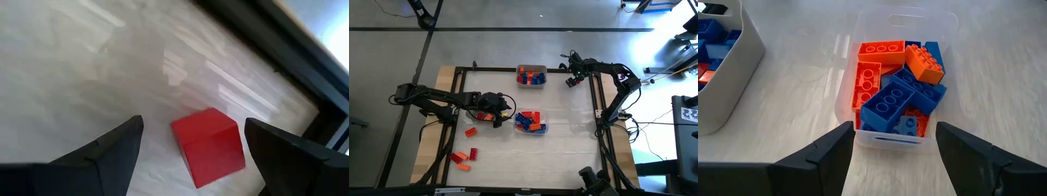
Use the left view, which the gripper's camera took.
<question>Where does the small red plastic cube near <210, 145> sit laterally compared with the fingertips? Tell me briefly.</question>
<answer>Maybe 0.3 inches right.</answer>
